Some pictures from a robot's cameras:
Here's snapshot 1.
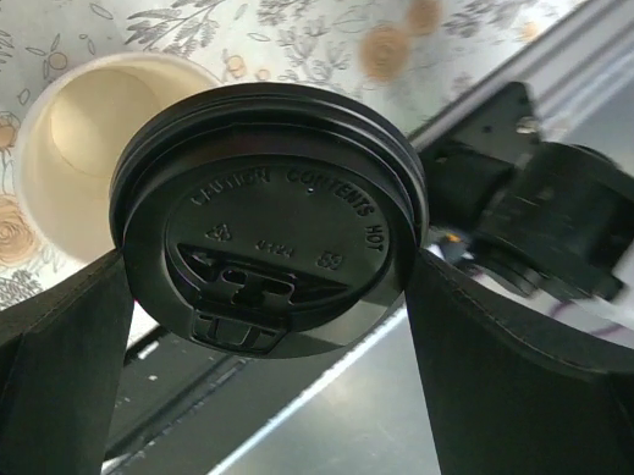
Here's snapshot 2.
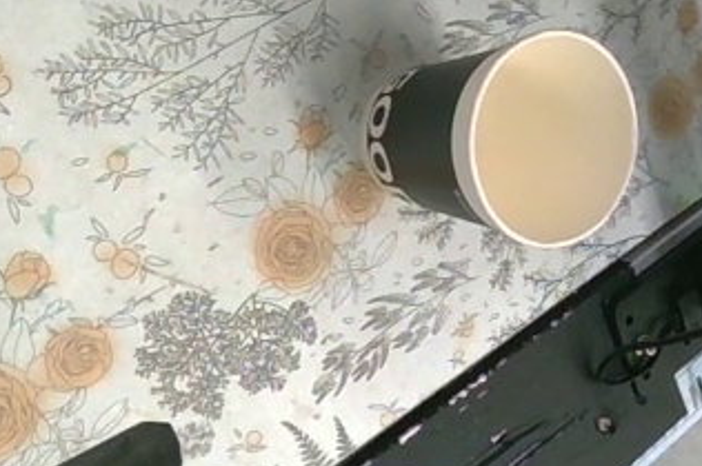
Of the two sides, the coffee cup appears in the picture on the right.
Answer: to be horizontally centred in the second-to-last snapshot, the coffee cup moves right.
